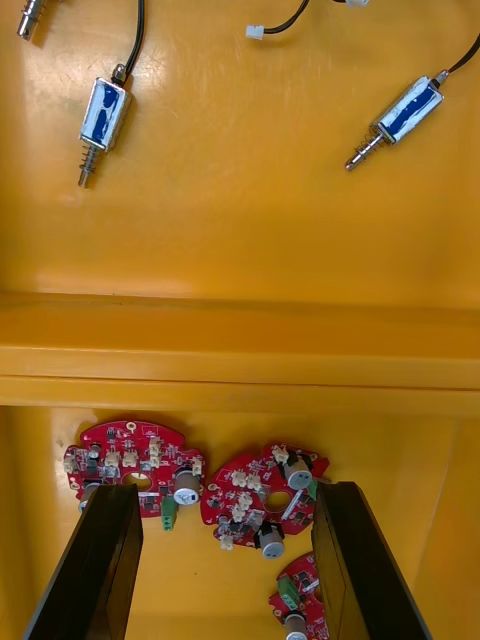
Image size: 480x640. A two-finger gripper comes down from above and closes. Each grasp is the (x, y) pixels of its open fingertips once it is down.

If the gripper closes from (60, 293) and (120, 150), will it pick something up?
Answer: No

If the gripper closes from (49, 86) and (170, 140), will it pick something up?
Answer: Yes

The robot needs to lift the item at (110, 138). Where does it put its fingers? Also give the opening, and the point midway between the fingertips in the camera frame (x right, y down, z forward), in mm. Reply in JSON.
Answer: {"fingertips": [[67, 121], [135, 155]], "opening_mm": 37, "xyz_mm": [-66, -88, 202]}

